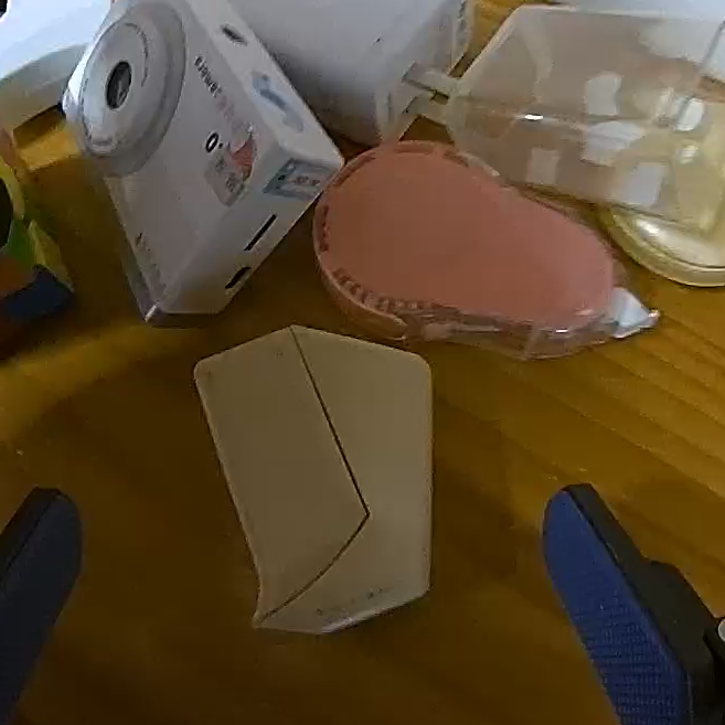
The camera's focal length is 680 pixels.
Is the width of the beige wedge-shaped block near (328,470) over 2 centimeters?
Answer:
yes
What should the robot do to move the beige wedge-shaped block near (328,470) to where the white charger near (361,28) is? Give the distances along the camera's left/right, up/down and forward/back.
Answer:
0.9 centimeters to the right / 10.1 centimeters up / 3.8 centimeters forward
